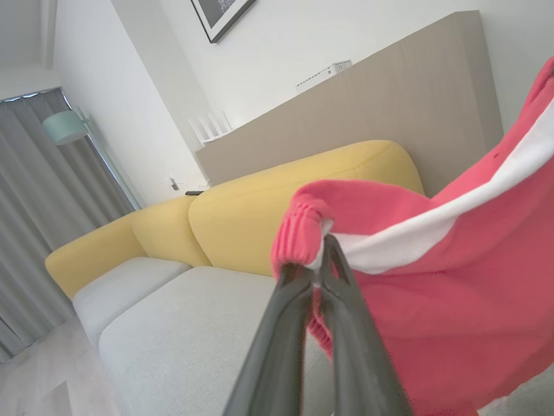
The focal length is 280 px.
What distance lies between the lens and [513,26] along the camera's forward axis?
72.4 cm

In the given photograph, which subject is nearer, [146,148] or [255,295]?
[255,295]

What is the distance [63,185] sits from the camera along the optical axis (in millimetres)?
2964

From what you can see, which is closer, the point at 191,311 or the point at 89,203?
the point at 191,311

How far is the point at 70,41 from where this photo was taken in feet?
7.427

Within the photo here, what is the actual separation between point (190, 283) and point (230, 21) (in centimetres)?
124.1

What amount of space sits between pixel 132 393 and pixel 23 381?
192.0 centimetres

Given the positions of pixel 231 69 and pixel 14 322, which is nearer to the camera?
pixel 231 69

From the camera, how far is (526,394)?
0.985 feet

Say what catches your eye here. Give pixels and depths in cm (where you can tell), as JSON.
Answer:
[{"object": "wooden panel", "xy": [407, 98], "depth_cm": 76.5}, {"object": "cloth", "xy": [463, 278]}]

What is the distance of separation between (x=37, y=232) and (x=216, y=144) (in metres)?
2.322

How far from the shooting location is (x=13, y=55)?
2668mm

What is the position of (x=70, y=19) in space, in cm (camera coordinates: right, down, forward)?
(-139.1, -127.6, 206.3)

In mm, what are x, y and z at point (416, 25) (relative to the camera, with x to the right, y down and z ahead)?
(451, -595, 873)

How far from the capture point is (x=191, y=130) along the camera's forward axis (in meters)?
1.778

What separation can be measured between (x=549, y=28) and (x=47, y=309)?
3.832 m

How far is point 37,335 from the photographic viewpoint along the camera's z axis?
106.40 inches

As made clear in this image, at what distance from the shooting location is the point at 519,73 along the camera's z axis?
0.755m
